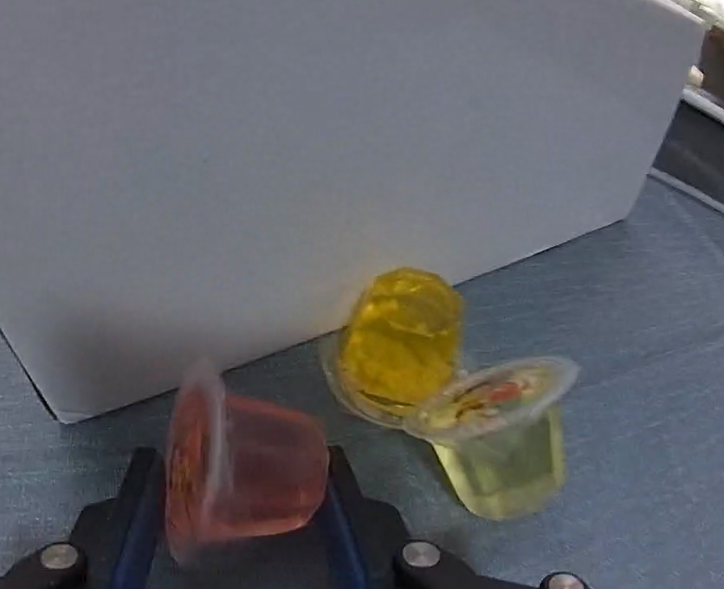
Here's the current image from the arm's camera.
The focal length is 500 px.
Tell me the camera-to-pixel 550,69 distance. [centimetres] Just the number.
13

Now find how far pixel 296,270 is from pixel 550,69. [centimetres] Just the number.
10

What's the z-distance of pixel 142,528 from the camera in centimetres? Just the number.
8

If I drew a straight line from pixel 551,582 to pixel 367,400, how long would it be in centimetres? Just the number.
8

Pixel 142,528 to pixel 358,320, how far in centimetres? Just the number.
8

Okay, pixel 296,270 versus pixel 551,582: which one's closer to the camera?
pixel 551,582

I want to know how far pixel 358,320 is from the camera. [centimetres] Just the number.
14

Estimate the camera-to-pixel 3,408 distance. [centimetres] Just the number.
12

